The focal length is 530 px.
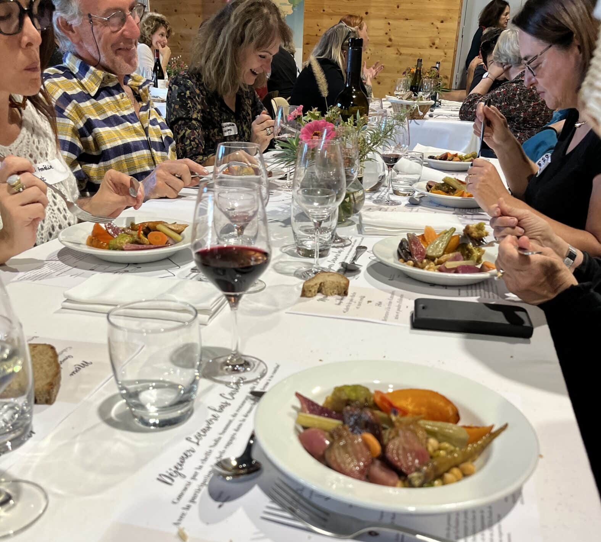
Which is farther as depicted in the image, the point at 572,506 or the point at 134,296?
the point at 134,296

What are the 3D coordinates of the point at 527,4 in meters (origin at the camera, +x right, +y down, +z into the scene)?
(0.73, -0.86, 1.71)

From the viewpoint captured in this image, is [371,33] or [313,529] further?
[371,33]

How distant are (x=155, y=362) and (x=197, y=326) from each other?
6 cm

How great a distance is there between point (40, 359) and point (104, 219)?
638 millimetres

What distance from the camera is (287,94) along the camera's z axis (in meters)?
4.56

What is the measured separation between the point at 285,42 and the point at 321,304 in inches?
86.0

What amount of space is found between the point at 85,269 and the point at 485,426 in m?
0.87

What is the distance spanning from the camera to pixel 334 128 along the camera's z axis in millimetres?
1417

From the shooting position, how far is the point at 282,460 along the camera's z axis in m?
0.50

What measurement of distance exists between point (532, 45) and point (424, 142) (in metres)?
2.05

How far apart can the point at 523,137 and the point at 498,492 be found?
3242 millimetres

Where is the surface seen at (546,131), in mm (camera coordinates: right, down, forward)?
(1184, -675, 2551)

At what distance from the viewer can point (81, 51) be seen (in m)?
1.94

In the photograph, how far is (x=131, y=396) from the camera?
618 mm

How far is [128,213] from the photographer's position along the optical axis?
148 cm

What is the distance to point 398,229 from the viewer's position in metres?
1.38

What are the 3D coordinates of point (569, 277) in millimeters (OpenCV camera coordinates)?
(529, 13, 1042)

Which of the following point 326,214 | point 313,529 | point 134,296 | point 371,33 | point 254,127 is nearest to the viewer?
point 313,529

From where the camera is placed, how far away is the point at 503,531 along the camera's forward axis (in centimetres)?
49

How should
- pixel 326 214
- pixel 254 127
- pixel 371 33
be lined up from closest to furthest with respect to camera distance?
pixel 326 214 → pixel 254 127 → pixel 371 33

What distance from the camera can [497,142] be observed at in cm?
202

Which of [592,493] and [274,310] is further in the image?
[274,310]
